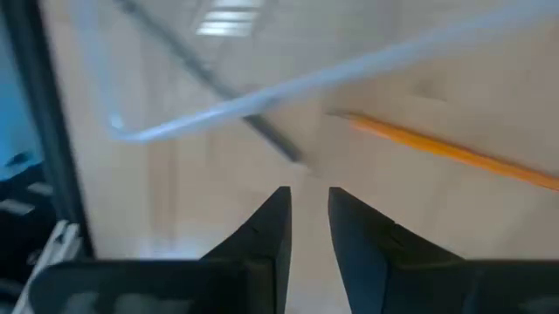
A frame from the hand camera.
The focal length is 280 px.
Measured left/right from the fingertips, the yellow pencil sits 4.1 centimetres right.
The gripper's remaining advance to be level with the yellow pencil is 6.4 centimetres.
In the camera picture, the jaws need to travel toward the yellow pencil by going up.
